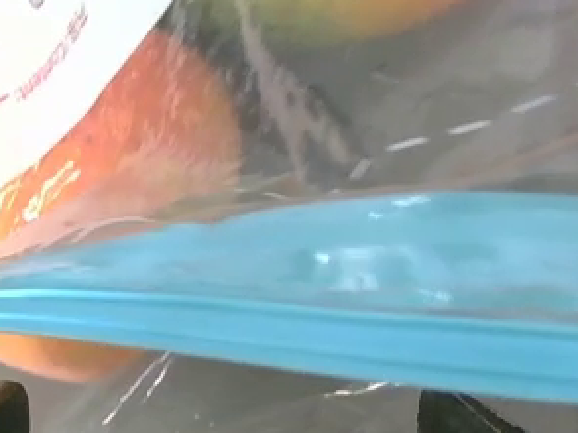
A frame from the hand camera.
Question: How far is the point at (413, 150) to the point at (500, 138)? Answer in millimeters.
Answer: Approximately 20 millimeters

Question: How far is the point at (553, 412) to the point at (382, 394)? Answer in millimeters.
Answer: Approximately 38 millimeters

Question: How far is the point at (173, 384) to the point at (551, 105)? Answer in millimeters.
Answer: Approximately 113 millimeters

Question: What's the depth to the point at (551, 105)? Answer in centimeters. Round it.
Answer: Approximately 18 centimeters

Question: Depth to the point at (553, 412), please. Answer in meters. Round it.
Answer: Approximately 0.17 meters

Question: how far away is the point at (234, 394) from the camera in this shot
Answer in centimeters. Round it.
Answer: Approximately 19 centimeters

